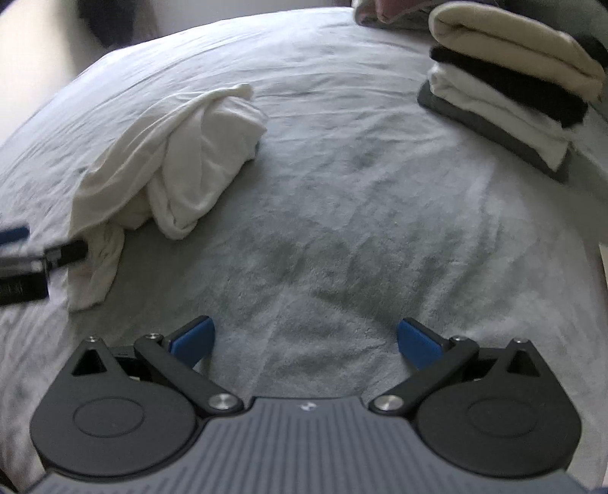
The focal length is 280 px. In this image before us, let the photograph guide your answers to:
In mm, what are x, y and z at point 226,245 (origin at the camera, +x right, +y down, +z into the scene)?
(-51, -4, 173)

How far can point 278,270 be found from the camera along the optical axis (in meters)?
0.160

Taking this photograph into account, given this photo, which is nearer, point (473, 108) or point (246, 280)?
point (246, 280)

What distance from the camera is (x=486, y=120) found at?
0.734ft

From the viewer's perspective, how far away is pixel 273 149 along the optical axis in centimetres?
23.3

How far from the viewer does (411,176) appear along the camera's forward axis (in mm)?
201

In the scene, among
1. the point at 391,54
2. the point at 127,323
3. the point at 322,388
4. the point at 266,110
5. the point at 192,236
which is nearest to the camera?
the point at 322,388

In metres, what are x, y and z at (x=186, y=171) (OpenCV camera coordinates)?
(-0.081, -0.055, 0.174)

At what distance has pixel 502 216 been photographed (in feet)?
0.559

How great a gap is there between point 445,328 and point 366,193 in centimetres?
10.5

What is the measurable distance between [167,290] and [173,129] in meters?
0.112

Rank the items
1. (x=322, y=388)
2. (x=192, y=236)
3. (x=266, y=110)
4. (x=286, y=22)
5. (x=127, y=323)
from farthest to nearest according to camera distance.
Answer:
(x=286, y=22)
(x=266, y=110)
(x=192, y=236)
(x=127, y=323)
(x=322, y=388)

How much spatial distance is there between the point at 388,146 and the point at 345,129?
0.152 ft

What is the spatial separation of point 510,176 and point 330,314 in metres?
0.205

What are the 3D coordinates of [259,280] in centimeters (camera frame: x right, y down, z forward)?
(-2.6, 1.6, 15.7)

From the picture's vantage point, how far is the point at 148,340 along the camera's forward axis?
83 millimetres

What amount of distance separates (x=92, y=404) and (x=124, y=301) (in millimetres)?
133

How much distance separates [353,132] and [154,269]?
20.3cm

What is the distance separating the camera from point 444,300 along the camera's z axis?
0.140 metres

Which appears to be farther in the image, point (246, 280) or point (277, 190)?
point (277, 190)

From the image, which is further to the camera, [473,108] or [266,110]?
[266,110]

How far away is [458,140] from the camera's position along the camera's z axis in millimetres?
233

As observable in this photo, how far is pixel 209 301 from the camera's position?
5.99 inches
